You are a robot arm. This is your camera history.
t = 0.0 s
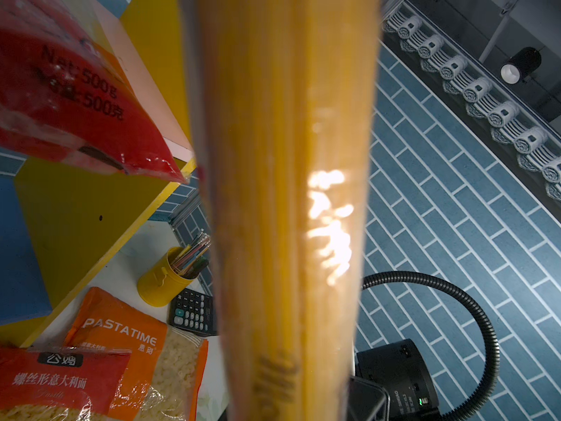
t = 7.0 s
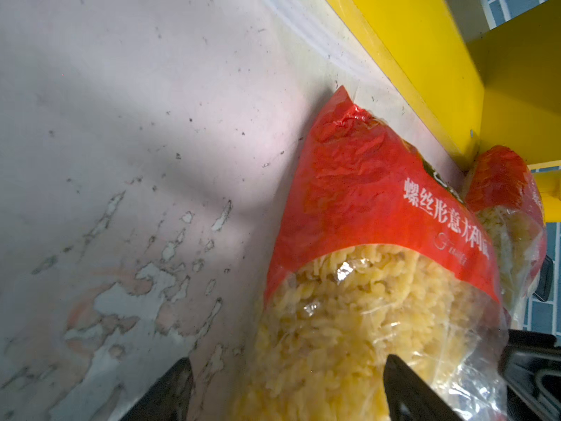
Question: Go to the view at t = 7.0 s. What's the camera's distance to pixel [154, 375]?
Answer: 9.4 centimeters.

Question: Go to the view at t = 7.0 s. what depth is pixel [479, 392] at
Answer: 12.3 centimeters.

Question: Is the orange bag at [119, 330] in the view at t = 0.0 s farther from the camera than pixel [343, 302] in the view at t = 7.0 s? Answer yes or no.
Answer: Yes.

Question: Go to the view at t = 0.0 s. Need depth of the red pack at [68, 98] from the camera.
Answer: 9.5 centimeters.

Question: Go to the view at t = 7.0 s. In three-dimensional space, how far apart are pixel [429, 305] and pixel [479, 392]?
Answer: 7.0 centimeters.

